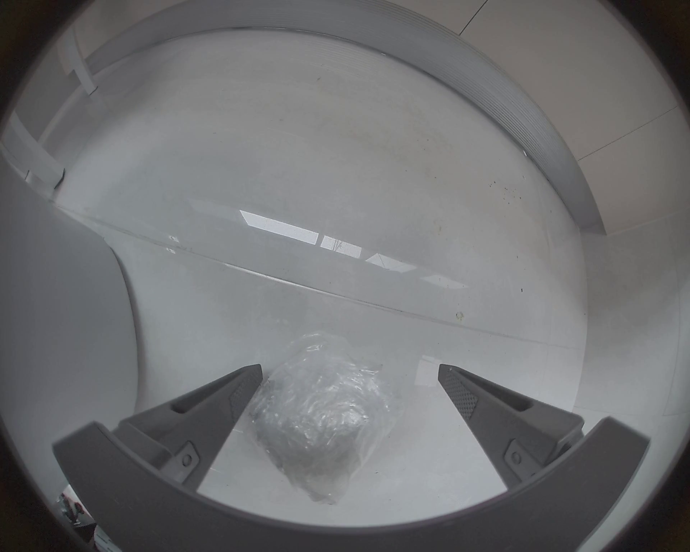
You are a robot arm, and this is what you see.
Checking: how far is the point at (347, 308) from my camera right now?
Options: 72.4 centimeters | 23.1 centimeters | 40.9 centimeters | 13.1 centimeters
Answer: 13.1 centimeters
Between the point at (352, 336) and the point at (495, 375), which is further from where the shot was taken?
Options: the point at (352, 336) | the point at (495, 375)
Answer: the point at (495, 375)
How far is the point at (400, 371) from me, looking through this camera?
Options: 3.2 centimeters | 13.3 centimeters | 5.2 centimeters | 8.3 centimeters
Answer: 13.3 centimeters
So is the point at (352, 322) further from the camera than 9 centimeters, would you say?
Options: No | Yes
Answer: Yes
